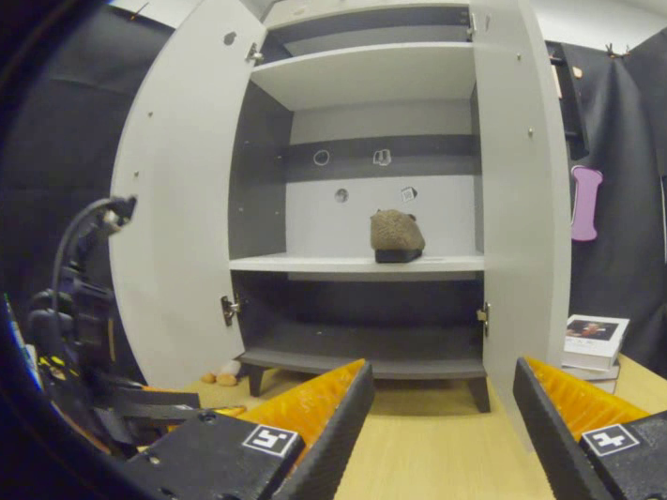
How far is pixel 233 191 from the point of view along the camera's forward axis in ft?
1.91

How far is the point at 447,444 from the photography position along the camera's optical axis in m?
0.36

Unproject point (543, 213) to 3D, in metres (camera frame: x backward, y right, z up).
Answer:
(-0.170, 0.144, 0.030)

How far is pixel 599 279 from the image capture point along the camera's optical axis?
714 mm

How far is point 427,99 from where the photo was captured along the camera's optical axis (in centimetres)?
66.7

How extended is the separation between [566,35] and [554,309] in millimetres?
1536

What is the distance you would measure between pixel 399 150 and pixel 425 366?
0.57m

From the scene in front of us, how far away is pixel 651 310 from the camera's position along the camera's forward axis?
0.61m

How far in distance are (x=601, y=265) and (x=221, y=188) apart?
1135mm

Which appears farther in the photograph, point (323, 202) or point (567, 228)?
point (323, 202)

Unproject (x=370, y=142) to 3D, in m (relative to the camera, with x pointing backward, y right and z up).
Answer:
(-0.734, 0.079, 0.315)

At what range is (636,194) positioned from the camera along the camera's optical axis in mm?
627

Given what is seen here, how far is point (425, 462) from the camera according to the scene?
0.33m

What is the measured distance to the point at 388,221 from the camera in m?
0.46

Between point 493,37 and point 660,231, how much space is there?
3.426 feet

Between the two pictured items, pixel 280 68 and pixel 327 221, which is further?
pixel 327 221

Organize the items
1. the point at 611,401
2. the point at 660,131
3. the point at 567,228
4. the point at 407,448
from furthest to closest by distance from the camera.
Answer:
the point at 660,131 > the point at 407,448 > the point at 567,228 > the point at 611,401

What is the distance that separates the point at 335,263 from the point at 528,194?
13.03 inches

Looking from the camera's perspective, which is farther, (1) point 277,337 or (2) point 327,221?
(2) point 327,221

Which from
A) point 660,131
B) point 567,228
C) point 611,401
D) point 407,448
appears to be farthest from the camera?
point 660,131

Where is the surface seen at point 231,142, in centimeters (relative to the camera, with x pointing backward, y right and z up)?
(-55.0, -22.4, 23.4)

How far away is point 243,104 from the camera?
56.7 centimetres

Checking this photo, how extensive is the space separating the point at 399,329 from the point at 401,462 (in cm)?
35.5
